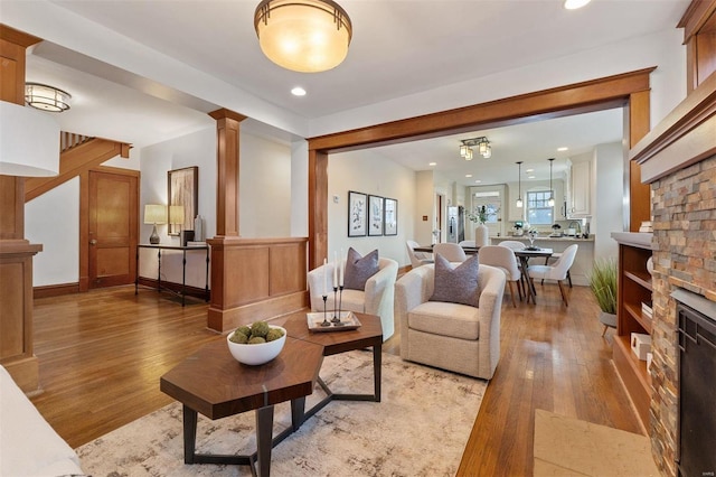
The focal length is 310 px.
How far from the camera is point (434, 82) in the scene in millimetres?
3285

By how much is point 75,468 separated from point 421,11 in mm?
2818

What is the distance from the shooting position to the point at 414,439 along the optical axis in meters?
1.67

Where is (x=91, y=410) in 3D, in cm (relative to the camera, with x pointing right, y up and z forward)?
(-166, -107, 193)

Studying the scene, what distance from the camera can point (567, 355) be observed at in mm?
2756

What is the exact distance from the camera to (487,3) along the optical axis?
2125 millimetres

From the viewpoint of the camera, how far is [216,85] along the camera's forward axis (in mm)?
3197

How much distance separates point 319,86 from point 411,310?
2.53 metres

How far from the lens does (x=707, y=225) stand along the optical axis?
1071 millimetres

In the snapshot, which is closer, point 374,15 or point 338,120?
point 374,15

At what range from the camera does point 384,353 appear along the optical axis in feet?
9.30

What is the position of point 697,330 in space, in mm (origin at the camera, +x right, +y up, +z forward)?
(1263, -343, 1156)

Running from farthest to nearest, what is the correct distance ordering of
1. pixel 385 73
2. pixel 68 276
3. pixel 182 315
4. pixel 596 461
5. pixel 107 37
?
pixel 68 276, pixel 182 315, pixel 385 73, pixel 107 37, pixel 596 461

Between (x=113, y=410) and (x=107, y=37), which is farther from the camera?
(x=107, y=37)

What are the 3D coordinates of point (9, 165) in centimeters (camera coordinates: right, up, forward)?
(-182, 38, 162)

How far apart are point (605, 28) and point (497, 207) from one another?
8959 millimetres

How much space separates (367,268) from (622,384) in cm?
224

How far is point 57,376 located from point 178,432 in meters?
1.41

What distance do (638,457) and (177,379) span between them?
223 cm

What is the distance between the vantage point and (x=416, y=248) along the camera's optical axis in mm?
5629

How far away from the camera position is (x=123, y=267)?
589 centimetres

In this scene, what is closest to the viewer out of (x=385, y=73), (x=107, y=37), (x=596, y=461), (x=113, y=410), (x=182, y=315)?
(x=596, y=461)

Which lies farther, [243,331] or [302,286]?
[302,286]
